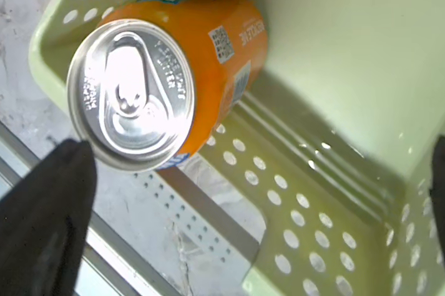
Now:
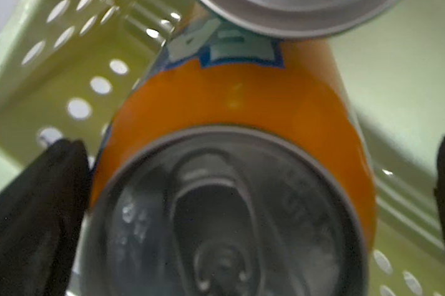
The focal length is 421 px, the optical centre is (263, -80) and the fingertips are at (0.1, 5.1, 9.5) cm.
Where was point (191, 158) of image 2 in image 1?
[125, 33]
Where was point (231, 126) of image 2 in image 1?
[137, 20]
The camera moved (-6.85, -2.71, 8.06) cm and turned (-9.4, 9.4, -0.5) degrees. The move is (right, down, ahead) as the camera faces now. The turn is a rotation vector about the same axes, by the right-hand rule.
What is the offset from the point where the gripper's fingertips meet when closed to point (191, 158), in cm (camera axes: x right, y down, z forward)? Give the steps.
Same point in image 1: (125, 33)
Lens distortion: small
Corrected for the turn = (125, 33) rotated by (9.4, -9.4, 0.5) degrees = (48, -35)
Parallax in y = -35 - 158 = -193 px
Pixels from centre = -35 - (-80) = 45 px
Depth = (focal length × move down - pixels from centre × move ahead) / parallax = (421 × (-2.71) - 45 × 8.06) / (-193) = (-1140.91 - 362.7) / (-193) = -1503.61 / (-193) = 7.8 cm
Right of the camera ≈ -1.3 cm
Down from the camera ≈ 4.1 cm
From the fingertips = (right, down, depth) - fingertips = (-1.3, 4.1, 7.8) - (0.1, 5.1, 9.5) = (-1.4, -1.0, -1.7) cm
Between the fingers? maybe
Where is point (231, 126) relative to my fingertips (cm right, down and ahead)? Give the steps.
Same point in image 1: (137, 20)
Lens distortion: small
Corrected for the turn = (137, 20) rotated by (9.4, -9.4, 0.5) degrees = (61, -48)
Parallax in y = -48 - 126 = -174 px
Pixels from centre = -48 - (-80) = 32 px
Depth = (focal length × move down - pixels from centre × move ahead) / parallax = (421 × (-2.71) - 32 × 8.06) / (-174) = (-1140.91 - 257.92) / (-174) = -1398.83 / (-174) = 8.0 cm
Right of the camera ≈ -0.6 cm
Down from the camera ≈ 3.7 cm
From the fingertips = (right, down, depth) - fingertips = (-0.6, 3.7, 8.0) - (0.1, 5.1, 9.5) = (-0.7, -1.4, -1.5) cm
Between the fingers? no
